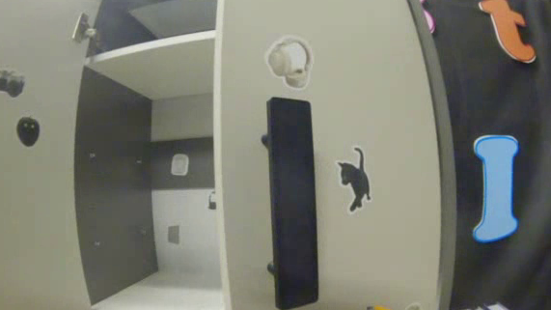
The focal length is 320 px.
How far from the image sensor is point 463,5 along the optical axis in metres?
0.706

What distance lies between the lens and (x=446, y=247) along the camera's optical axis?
0.310m

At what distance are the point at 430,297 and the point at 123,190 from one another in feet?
1.853

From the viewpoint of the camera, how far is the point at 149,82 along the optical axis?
575mm

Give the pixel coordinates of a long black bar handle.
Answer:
(291,205)

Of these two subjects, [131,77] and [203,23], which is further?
[203,23]

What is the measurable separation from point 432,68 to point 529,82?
25.62 inches

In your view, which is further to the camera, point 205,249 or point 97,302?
point 205,249

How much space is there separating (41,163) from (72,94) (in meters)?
0.134

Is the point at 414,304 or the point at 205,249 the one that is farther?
the point at 205,249

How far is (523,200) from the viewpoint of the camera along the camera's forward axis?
64.4 cm

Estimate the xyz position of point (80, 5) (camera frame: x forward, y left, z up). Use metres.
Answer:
(0.374, 0.313, 0.286)

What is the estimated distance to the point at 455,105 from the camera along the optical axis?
2.246 feet

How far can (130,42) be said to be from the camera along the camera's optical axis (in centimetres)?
56.3

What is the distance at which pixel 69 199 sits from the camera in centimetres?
38.2

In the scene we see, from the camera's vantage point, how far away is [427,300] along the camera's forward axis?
29.1 cm

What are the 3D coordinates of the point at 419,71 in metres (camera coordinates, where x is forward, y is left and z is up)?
(0.334, -0.171, 0.118)

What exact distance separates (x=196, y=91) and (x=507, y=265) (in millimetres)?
958
